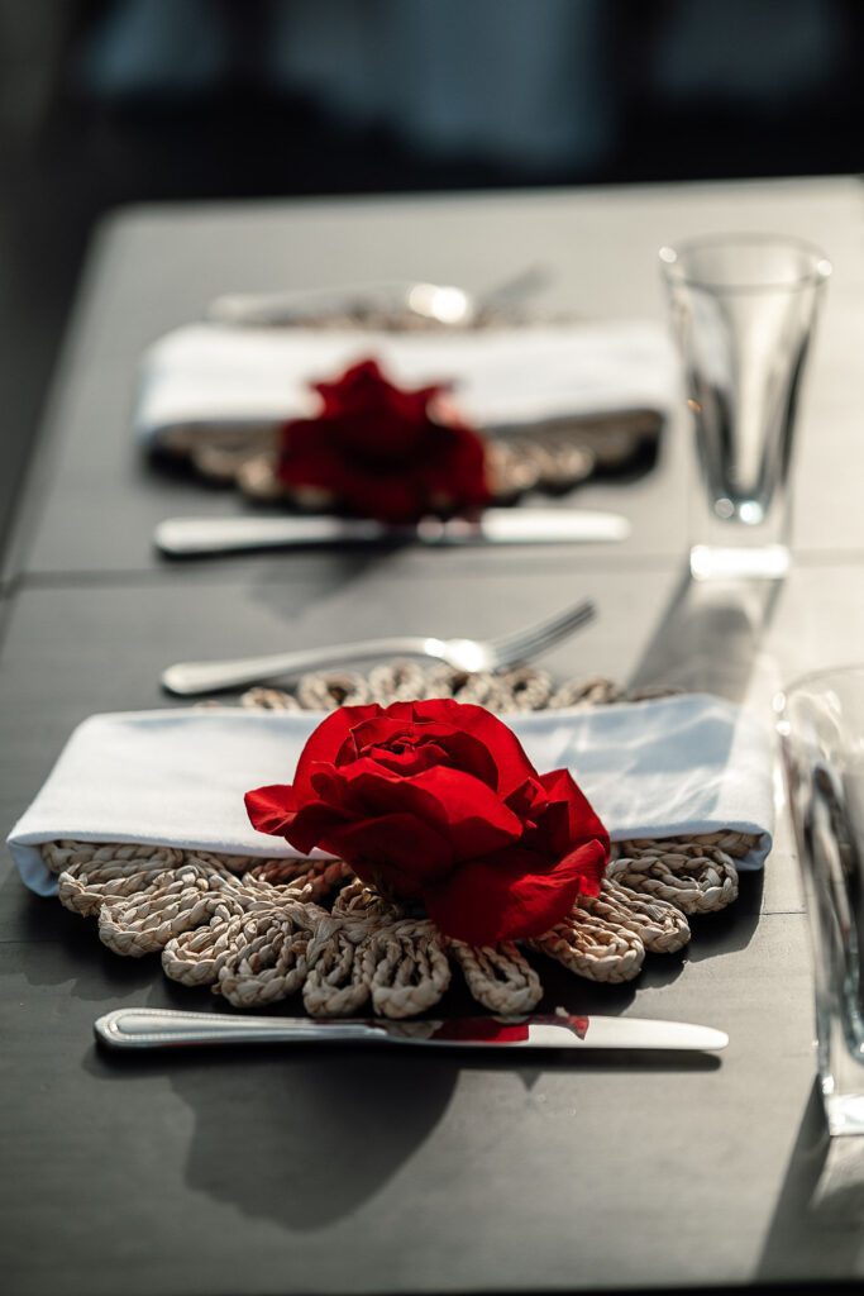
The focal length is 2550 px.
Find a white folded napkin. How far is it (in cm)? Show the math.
Position in the image: (466, 360)
Edges: (143, 379), (671, 367)
Span in the image = √((671 − 143)² + (379 − 367)²) = 528 px
Actual span ≈ 29.4 cm
Depth = focal length × actual span ÷ span in the image = 2550 × 29.4 ÷ 528 = 142.0 cm
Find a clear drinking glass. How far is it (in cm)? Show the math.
Position in the image: (743, 387)
Edges: (740, 575), (745, 234)
Span in the image = √((745 − 740)² + (575 − 234)²) = 341 px
Actual span ≈ 16.1 cm
Depth = focal length × actual span ÷ span in the image = 2550 × 16.1 ÷ 341 = 120.4 cm
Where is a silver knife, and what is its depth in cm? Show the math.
Position in the image: (404, 1034)
Edges: (99, 1024), (725, 1034)
Span in the image = √((725 − 99)² + (1034 − 1024)²) = 626 px
Actual span ≈ 22.6 cm
Depth = focal length × actual span ÷ span in the image = 2550 × 22.6 ÷ 626 = 92.1 cm
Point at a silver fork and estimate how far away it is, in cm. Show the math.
Position in the image: (380, 647)
Edges: (162, 682), (590, 619)
Span in the image = √((590 − 162)² + (682 − 619)²) = 433 px
Actual span ≈ 19.6 cm
Depth = focal length × actual span ÷ span in the image = 2550 × 19.6 ÷ 433 = 115.4 cm
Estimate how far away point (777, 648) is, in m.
1.15
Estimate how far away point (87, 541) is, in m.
1.30
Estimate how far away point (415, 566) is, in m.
1.26
